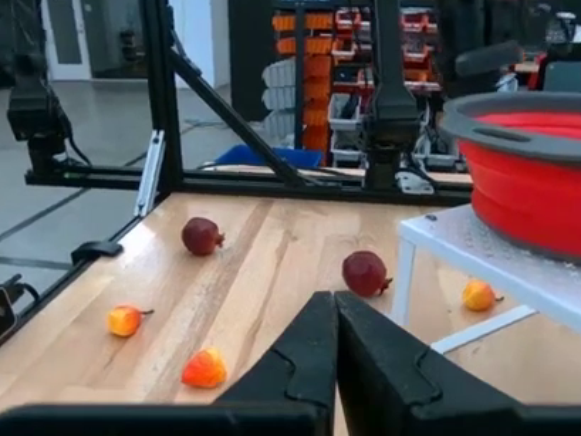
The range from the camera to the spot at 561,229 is 0.264 meters.
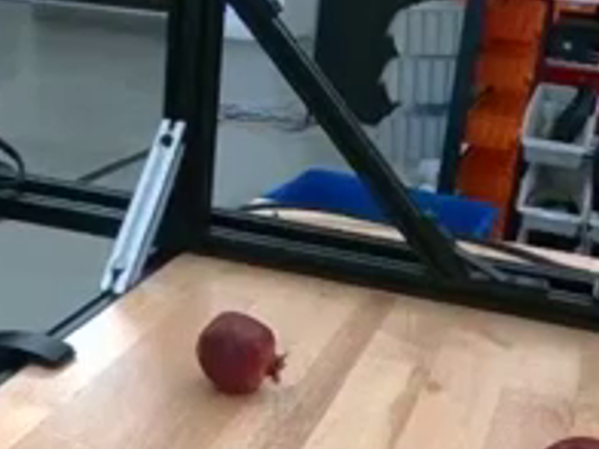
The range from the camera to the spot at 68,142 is 3.934 meters.
